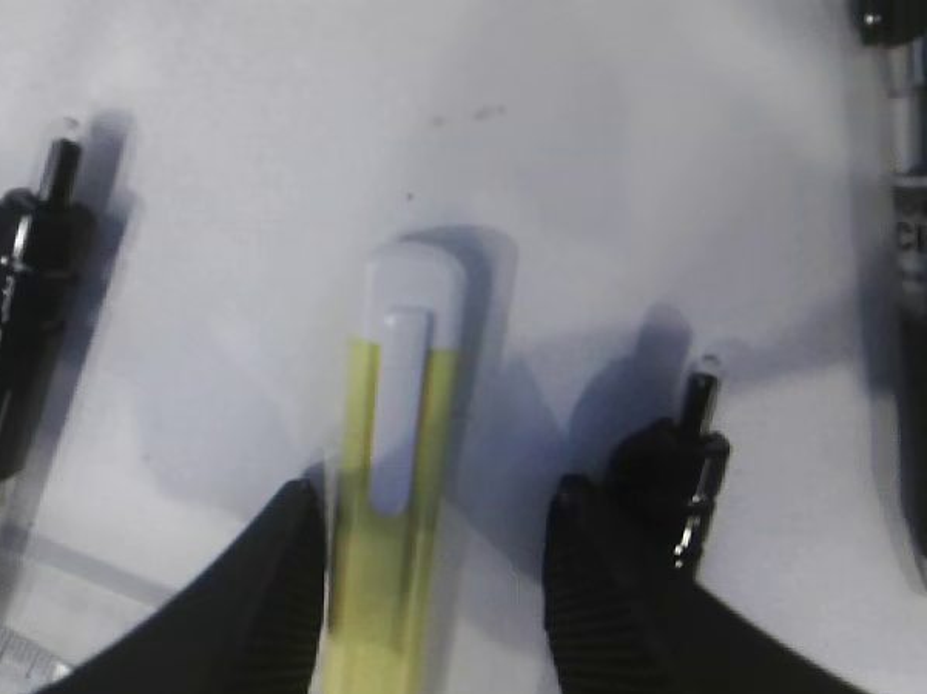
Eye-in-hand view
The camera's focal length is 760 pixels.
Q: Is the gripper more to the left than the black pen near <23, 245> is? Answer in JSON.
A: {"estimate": false}
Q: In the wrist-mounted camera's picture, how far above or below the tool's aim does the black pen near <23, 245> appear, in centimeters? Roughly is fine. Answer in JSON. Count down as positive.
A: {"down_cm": -4}
